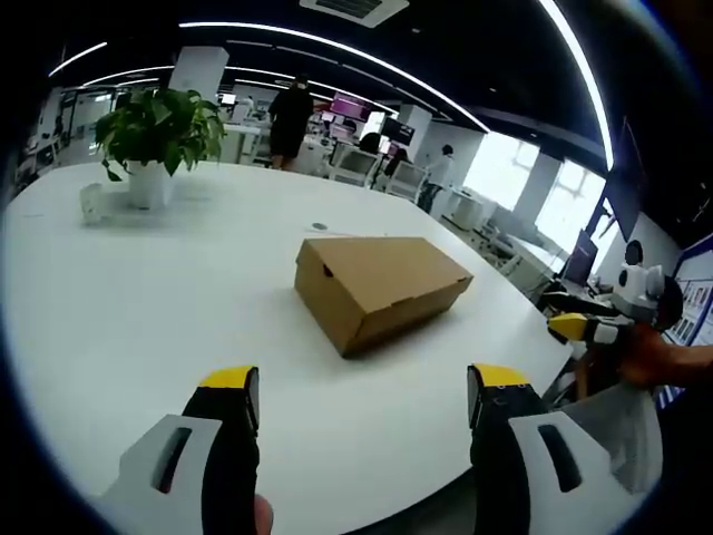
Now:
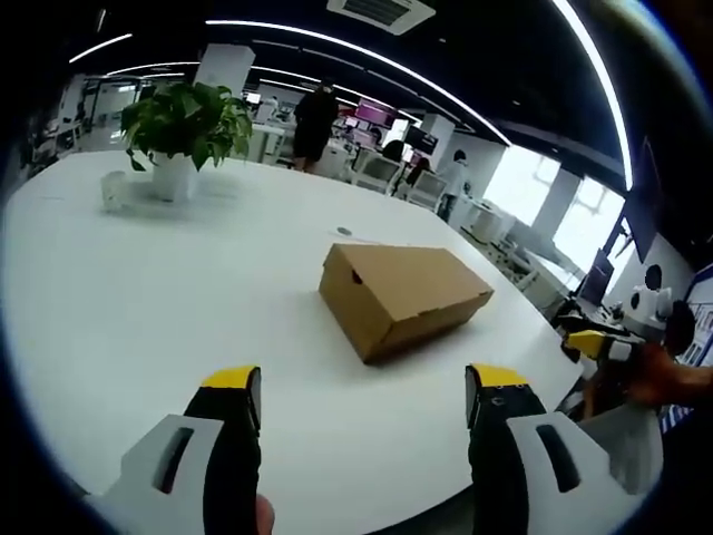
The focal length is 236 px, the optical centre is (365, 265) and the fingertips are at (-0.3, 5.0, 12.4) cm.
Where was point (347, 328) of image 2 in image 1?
[323, 323]
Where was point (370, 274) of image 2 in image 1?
[342, 267]
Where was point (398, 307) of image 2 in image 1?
[370, 299]
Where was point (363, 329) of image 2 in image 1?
[339, 323]
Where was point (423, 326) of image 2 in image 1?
[398, 316]
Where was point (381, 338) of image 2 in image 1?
[355, 331]
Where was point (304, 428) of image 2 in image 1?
[287, 426]
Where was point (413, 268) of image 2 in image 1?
[387, 258]
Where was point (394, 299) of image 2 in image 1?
[366, 291]
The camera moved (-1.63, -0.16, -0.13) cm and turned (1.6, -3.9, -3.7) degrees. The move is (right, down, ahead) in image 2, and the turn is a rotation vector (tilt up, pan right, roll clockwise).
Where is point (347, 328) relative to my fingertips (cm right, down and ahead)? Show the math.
Match in image 1: (323, 323)
Lens distortion: small
Corrected for the turn = (323, 323) rotated by (-1.6, 3.9, 3.7) degrees = (335, 327)
Parallax in x = 335 - 347 = -12 px
Pixels from centre = 335 - 365 = -30 px
Depth = (focal length * move right - pixels from centre * move ahead) / parallax = (236 * (-1.63) - (-30) * (-0.13)) / (-12) = (-384.68 - 3.9) / (-12) = -388.58 / (-12) = 32.4 cm
Right of the camera ~ -2.6 cm
Down from the camera ~ 8.8 cm
Offset = (right, down, depth) - fingertips = (-2.6, 8.8, 32.4) - (-0.3, 5.0, 12.4) = (-2.3, 3.8, 20.0) cm
Between the fingers? no
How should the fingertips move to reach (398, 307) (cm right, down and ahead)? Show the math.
Match in image 1: (370, 299)
Lens distortion: small
Corrected for the turn = (370, 299) rotated by (-1.6, 3.9, 3.7) degrees = (384, 307)
Parallax in x = 384 - 398 = -14 px
Pixels from centre = 384 - 365 = 19 px
Depth = (focal length * move right - pixels from centre * move ahead) / parallax = (236 * (-1.63) - 19 * (-0.13)) / (-14) = (-384.68 - (-2.47)) / (-14) = -382.21 / (-14) = 27.3 cm
Right of the camera = (x - centre x) * depth / focal length = (398 - 365) * 27.3 / 236 = 3.8 cm
Down from the camera = (y - centre y) * depth / focal length = (307 - 265) * 27.3 / 236 = 4.9 cm
Offset = (right, down, depth) - fingertips = (3.8, 4.9, 27.3) - (-0.3, 5.0, 12.4) = (4.1, -0.1, 14.9) cm
Between the fingers? no
